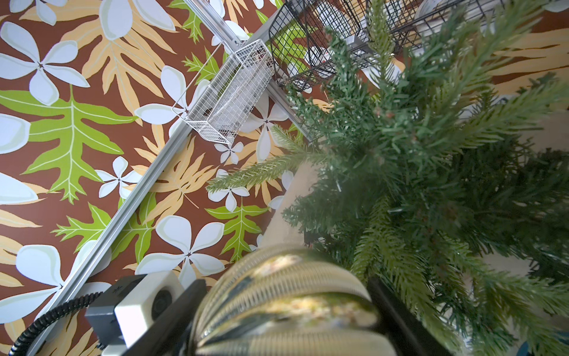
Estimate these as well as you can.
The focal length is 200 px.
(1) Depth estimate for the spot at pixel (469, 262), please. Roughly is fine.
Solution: 194 millimetres
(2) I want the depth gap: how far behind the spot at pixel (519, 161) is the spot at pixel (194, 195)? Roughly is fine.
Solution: 472 millimetres
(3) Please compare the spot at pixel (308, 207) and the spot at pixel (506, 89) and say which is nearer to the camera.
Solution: The spot at pixel (308, 207)
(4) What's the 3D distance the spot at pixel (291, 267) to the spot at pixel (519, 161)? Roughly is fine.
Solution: 210 millimetres
